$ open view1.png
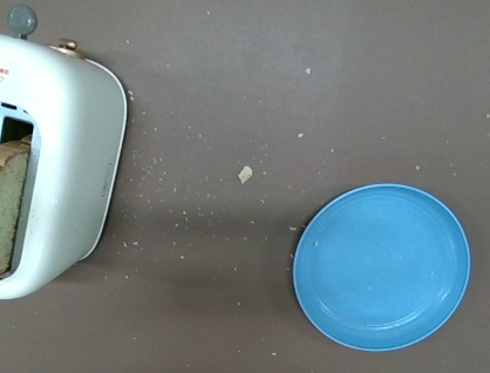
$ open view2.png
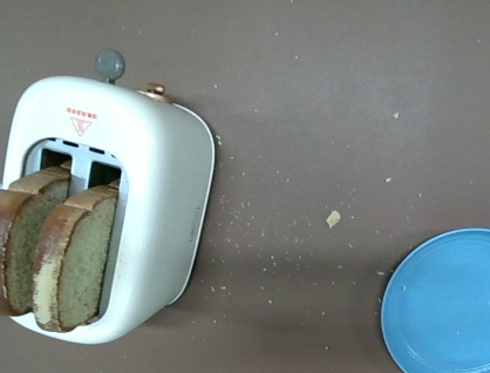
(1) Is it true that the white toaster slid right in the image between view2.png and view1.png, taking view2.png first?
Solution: no
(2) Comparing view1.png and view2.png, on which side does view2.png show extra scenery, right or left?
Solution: left
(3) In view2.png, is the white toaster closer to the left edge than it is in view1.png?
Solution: no
